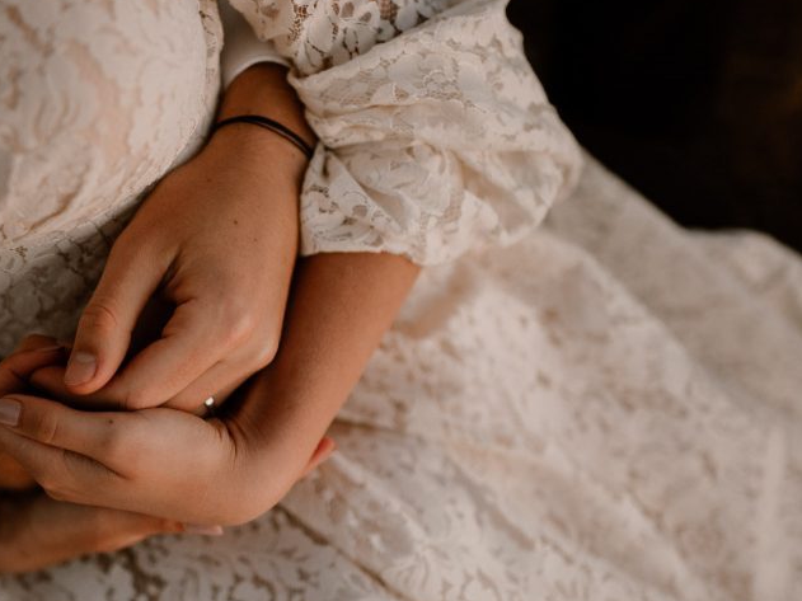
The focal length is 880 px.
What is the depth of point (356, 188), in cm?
49.3
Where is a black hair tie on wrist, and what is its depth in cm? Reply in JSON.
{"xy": [271, 127], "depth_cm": 50.0}
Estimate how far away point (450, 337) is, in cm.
58.2
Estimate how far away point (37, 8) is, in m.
0.351
